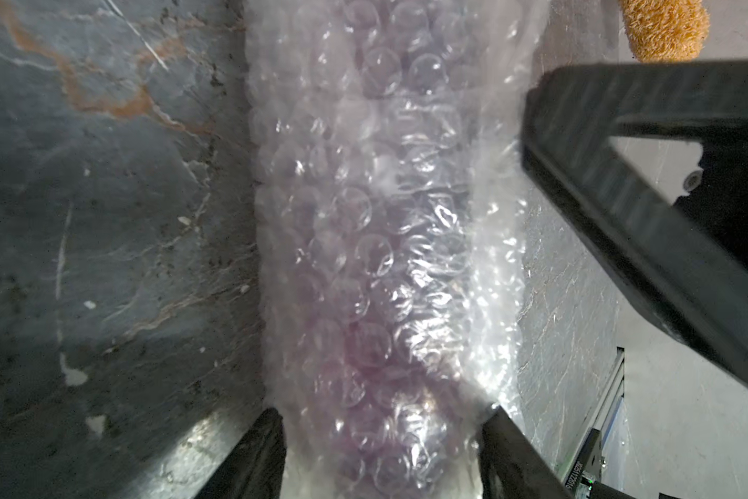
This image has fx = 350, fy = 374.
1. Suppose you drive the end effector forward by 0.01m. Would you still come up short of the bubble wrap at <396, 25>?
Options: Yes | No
Yes
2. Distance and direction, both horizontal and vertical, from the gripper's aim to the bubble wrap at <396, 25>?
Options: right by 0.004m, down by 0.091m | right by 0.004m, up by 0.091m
right by 0.004m, up by 0.091m
